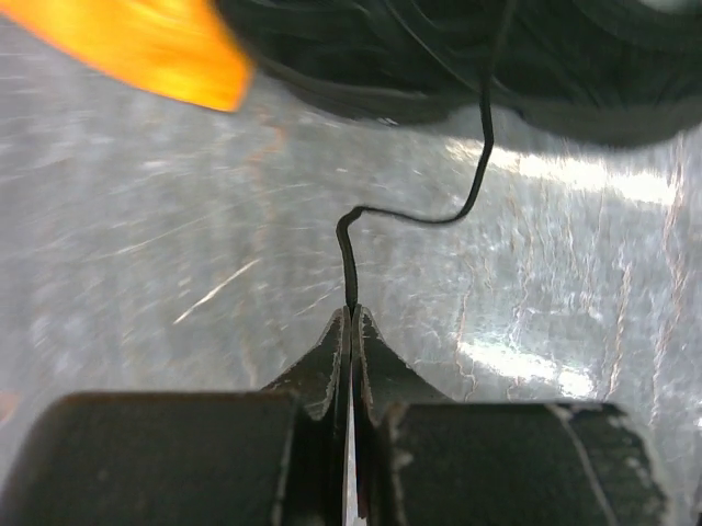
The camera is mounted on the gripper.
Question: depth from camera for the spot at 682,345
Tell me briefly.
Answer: 0.249 m.

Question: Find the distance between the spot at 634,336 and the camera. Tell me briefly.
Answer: The depth is 0.251 m.

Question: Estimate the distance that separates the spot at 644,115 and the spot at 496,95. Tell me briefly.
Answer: About 0.069 m apart.

